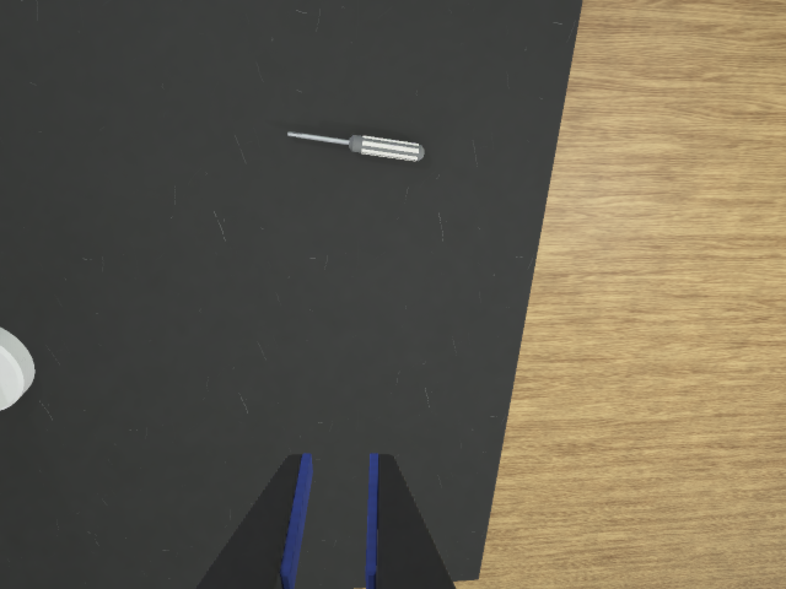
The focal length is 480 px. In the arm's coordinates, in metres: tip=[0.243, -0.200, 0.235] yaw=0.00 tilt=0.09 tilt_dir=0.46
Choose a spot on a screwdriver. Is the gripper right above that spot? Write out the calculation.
Screwdriver: at (372, 146)
Going straight down, the gripper lands at: (342, 169)
Gap right in the image ~ 0.023 m
Gap up in the image ~ 0.019 m
Image right, in the arm's axes = (cos(yaw), sin(yaw)) = (cos(0.00), sin(0.00)) = (1.000, 0.000)
Image up, in the arm's axes = (-sin(yaw), cos(yaw)) = (0.000, 1.000)
Move = gap right * image right + gap up * image up = 0.023 * (1.000, 0.000) + 0.019 * (0.000, 1.000) = (0.023, 0.019) m
Target = tip + move = (0.243, -0.200) + (0.023, 0.019) = (0.266, -0.181) m
Length of the move = sqrt(0.023**2 + 0.019**2) = 0.030 m
Lined up (within 0.02 m)? 0.030 >= 0.02, so no
